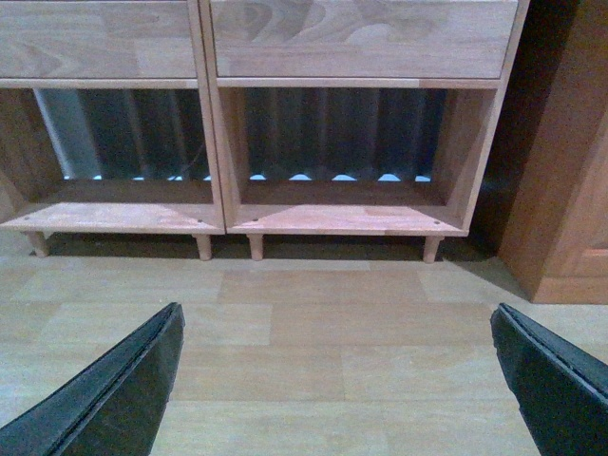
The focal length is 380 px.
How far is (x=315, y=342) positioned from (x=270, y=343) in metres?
0.093

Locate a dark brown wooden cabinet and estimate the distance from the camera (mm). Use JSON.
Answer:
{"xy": [560, 190], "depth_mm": 776}

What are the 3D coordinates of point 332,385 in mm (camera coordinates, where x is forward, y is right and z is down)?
(695, 52, 282)

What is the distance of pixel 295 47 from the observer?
0.717m

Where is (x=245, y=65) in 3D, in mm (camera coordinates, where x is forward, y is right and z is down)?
(740, -115, -329)

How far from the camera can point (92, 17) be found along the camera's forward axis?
69.1 cm

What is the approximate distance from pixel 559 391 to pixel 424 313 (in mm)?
807

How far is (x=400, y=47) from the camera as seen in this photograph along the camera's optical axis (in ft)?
2.334

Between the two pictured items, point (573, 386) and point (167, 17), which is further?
point (167, 17)

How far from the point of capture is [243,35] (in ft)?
2.332

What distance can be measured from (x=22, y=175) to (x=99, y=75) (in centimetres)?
44.9

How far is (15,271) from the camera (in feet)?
3.077

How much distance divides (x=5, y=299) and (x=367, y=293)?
0.842 meters

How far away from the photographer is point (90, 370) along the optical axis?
0.242 ft

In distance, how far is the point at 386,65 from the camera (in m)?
0.731

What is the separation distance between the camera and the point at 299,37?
708mm

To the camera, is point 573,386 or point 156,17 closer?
point 573,386

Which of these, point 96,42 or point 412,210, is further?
point 412,210
